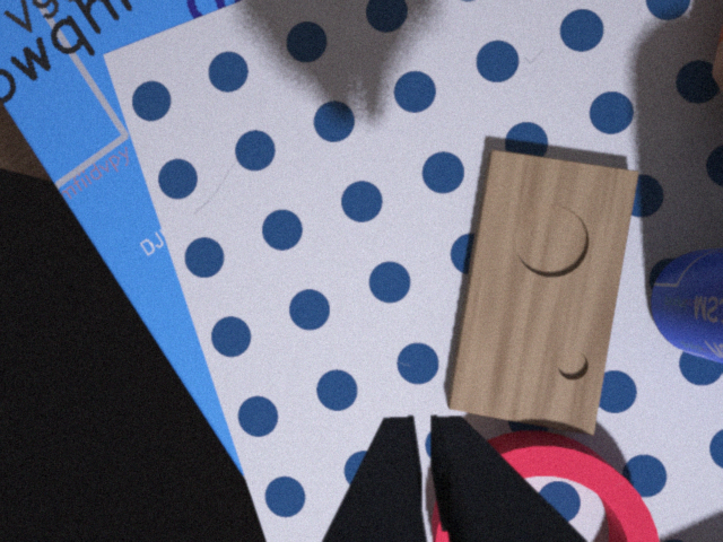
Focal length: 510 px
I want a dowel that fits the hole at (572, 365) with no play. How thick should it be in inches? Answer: 0.6
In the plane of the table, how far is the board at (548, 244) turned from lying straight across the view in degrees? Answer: 81
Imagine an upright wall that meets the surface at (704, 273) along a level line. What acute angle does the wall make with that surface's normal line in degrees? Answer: 90
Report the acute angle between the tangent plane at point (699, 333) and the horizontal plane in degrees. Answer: 90
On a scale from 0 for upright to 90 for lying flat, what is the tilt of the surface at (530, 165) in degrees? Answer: 90
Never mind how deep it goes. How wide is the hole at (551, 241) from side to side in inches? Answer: 1.4
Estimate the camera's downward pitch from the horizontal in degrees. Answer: 86
